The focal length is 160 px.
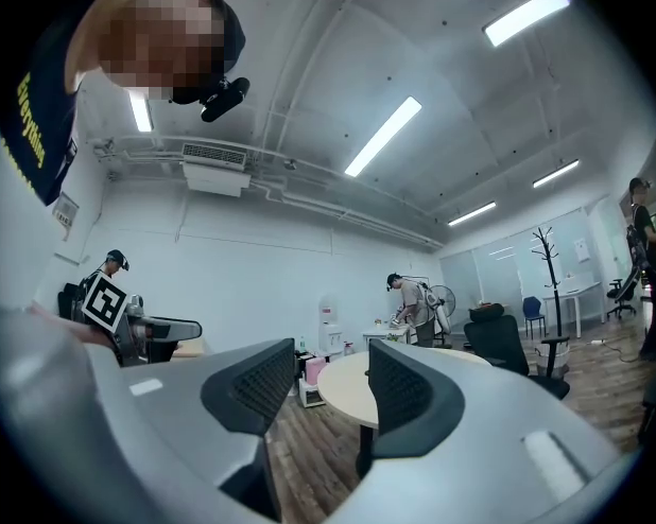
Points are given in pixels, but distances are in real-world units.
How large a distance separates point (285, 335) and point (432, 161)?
4.004 m

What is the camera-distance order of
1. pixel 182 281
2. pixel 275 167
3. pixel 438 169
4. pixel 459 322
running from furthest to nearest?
1. pixel 459 322
2. pixel 438 169
3. pixel 275 167
4. pixel 182 281

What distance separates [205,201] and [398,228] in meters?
3.759

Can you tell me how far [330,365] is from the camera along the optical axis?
100.6cm

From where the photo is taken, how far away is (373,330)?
86.36 inches

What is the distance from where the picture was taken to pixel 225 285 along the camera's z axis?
207.4 centimetres

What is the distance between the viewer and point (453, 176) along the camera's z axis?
285.8 cm

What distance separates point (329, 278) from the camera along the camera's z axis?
285.4 centimetres

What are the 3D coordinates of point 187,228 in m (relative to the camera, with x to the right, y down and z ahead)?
(-2.157, -0.515, 1.981)

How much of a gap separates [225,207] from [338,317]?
2.689 meters

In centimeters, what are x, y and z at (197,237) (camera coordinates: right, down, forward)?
(-197.0, -38.0, 203.8)

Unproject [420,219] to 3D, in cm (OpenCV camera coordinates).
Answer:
(260.7, -121.6, 404.9)

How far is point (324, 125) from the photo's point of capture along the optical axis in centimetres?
196.6

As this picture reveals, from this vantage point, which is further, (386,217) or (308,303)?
(386,217)

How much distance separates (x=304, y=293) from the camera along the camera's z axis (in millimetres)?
2573

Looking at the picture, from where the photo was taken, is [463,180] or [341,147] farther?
[463,180]

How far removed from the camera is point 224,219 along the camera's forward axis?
228.7 centimetres

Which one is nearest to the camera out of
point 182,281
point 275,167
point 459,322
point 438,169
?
point 182,281

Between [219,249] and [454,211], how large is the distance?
5779 millimetres

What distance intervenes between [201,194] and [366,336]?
3.434m

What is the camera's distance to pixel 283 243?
2.650 m

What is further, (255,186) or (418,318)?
(255,186)

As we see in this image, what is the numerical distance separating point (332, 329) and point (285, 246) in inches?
60.70
